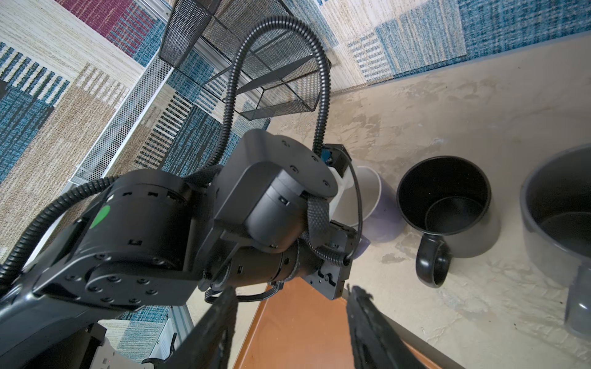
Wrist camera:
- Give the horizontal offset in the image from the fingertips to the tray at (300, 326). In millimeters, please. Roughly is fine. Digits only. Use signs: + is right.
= 17
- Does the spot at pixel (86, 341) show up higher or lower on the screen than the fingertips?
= lower
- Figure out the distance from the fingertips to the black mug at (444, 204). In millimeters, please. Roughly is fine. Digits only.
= 280
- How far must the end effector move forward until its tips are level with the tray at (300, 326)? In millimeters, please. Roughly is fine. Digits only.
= 152
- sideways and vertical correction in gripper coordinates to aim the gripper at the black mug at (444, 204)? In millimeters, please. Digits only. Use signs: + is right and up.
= (209, -65)
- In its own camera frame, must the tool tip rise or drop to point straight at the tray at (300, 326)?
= down
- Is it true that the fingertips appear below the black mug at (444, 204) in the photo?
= yes
